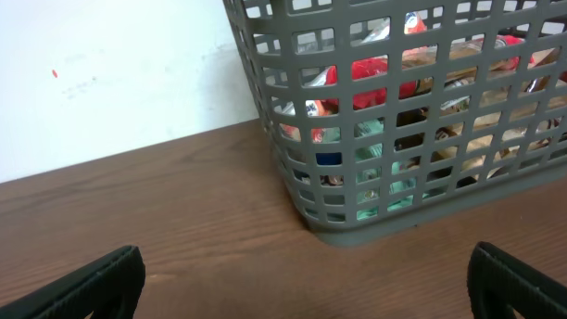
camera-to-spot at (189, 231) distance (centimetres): 37.0
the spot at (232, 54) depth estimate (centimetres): 56.3
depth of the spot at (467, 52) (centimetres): 20.9
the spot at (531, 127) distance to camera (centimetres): 27.7
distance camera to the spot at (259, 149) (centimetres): 51.6
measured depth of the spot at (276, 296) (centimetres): 27.6
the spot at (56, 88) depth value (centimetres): 52.1
